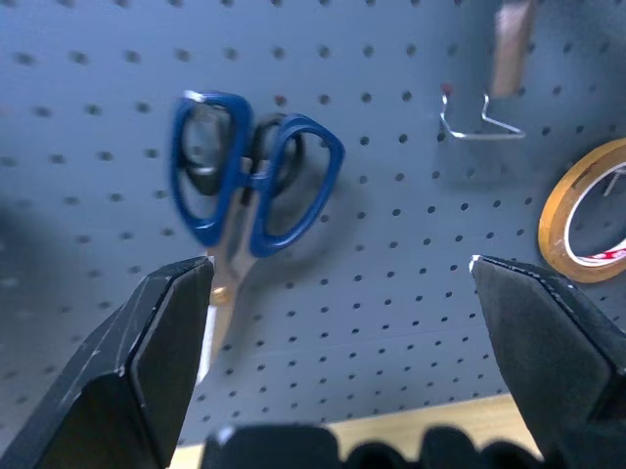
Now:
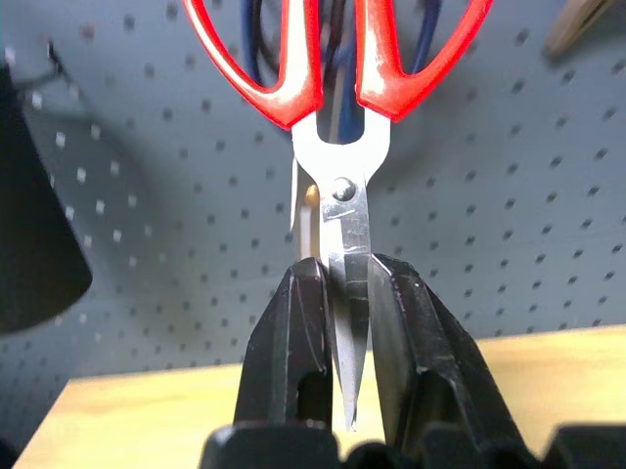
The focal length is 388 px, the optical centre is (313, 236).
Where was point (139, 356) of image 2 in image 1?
out of view
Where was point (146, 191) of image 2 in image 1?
[32, 272]
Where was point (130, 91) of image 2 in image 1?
[34, 174]
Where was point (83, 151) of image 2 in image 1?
out of view
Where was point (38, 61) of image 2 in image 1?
out of view
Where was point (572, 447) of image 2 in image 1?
on the gripper
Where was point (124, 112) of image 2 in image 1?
[22, 193]
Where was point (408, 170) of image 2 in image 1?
[304, 271]
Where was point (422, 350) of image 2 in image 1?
on the gripper
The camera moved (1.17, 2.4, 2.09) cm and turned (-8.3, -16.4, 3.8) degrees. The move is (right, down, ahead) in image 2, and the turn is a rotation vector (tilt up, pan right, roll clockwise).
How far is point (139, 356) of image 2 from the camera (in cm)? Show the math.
Same point in image 1: out of view, so can't triangulate
Depth: about 36.7 cm
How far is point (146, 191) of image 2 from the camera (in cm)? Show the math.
Same point in image 1: (32, 272)
Lens distortion: small
Without the rotation = (32, 272) rotated by (8.3, 16.4, -3.8) degrees = (177, 227)
Disparity in y = 227 - 191 = 36 px
Pixels from centre = 227 - 236 = -9 px
Depth = (focal length * move down - pixels from centre * move ahead) / disparity = (388 * 2.4 - (-9) * 2.09) / 36 = (931.2 - (-18.81)) / 36 = 950.01 / 36 = 26.4 cm
